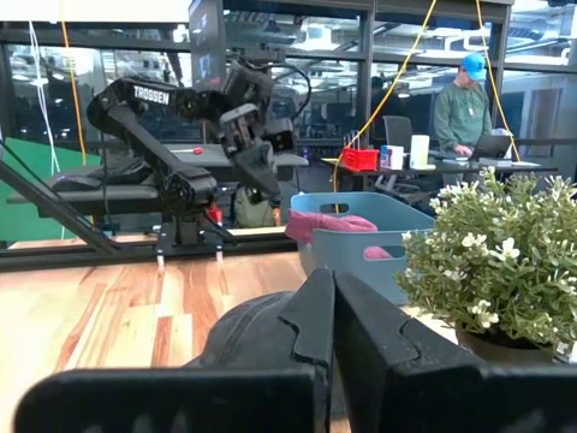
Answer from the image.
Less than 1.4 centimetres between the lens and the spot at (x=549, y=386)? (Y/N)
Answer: N
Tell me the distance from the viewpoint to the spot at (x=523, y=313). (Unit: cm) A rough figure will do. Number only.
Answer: 28
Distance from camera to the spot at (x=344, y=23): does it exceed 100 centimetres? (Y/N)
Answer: Y
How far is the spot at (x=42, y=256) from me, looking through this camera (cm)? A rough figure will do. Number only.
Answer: 71
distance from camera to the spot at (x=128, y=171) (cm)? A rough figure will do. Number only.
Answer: 113
